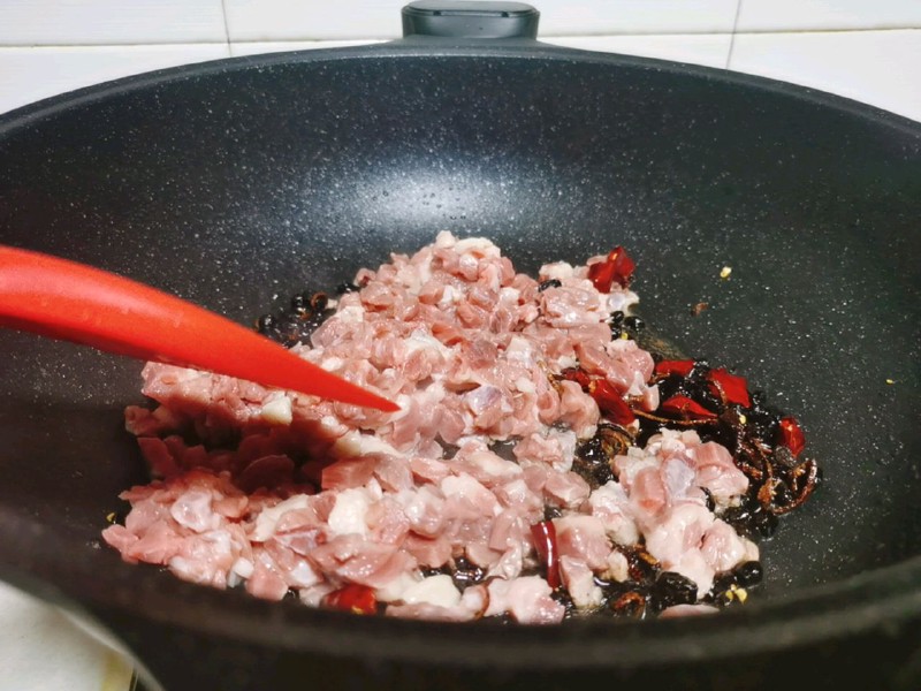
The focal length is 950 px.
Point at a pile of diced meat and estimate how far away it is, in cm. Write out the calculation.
Location: (429, 454)
Edges: (126, 495), (724, 449)
Apparent size = √((724 - 126)² + (495 - 449)²) = 600 px
Actual size ≈ 16.5 cm
Distance from the camera = focal length × actual size / apparent size = 950 × 16.5 / 600 = 26.1 cm
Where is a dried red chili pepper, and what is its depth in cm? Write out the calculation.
Location: (547, 549)
Edges: (541, 521), (556, 587)
Apparent size = √((556 - 541)² + (587 - 521)²) = 68 px
Actual size ≈ 1.7 cm
Distance from the camera = focal length × actual size / apparent size = 950 × 1.7 / 68 = 23.8 cm
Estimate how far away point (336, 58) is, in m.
0.31
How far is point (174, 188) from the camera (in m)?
0.30
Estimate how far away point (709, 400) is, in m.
0.28
